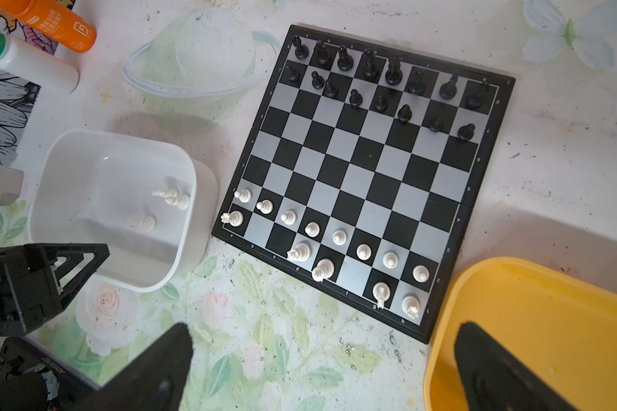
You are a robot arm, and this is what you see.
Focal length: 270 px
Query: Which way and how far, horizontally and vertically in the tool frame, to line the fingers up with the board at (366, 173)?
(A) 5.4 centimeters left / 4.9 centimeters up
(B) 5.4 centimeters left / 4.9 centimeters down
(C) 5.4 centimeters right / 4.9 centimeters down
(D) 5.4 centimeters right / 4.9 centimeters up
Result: C
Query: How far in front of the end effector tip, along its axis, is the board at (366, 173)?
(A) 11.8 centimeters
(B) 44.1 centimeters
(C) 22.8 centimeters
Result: C
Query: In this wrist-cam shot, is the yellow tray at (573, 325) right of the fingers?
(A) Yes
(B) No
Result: A
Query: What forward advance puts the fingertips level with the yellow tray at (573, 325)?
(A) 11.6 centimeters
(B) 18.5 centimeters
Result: A
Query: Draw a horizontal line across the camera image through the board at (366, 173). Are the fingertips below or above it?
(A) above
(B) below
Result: B
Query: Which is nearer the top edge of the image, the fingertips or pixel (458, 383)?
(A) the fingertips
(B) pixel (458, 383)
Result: A
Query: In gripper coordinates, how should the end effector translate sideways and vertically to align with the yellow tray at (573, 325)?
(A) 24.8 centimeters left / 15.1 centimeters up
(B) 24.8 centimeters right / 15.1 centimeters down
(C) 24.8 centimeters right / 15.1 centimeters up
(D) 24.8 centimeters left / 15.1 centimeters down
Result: B
